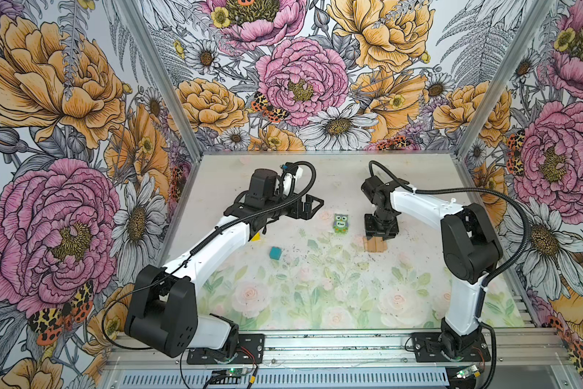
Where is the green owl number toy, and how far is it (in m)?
(340, 222), 0.996 m
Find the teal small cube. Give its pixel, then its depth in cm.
(275, 252), 94.1 cm
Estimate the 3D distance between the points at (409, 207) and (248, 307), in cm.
55.8
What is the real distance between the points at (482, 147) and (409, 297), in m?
0.69
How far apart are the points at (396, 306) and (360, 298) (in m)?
0.11
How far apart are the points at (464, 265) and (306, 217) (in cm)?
37.9
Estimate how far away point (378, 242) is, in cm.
93.1
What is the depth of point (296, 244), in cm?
95.9
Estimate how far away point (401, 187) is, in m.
0.68
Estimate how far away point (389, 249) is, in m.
0.95
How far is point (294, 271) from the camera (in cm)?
89.8
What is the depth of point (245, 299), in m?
0.84
